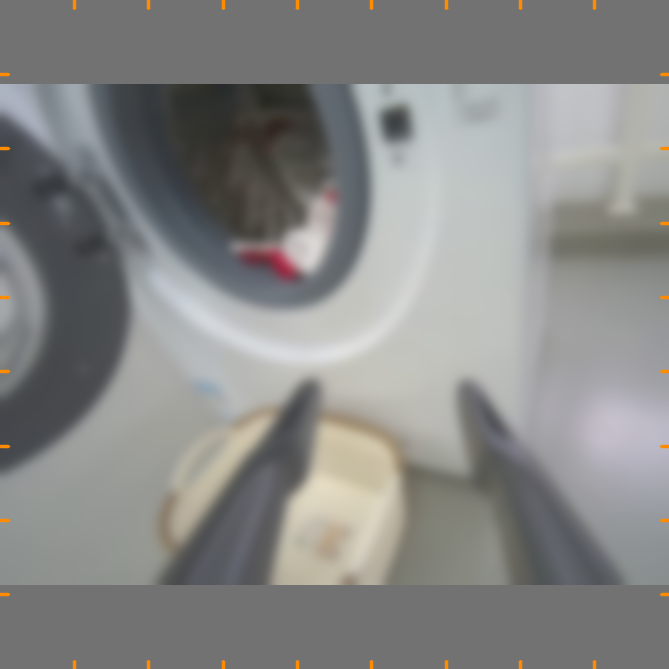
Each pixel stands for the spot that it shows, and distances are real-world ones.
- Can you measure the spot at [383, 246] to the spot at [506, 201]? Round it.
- 0.12 meters
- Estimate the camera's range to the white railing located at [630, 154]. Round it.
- 0.70 meters
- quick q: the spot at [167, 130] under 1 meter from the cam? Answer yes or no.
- Yes
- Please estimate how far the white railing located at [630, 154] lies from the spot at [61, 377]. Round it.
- 1.15 meters
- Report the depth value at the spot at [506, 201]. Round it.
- 0.22 meters
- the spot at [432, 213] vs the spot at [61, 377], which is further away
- The spot at [61, 377]
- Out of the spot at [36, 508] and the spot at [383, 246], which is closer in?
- The spot at [383, 246]
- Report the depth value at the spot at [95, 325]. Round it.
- 0.48 meters
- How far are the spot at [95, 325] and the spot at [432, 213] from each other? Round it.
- 0.45 meters
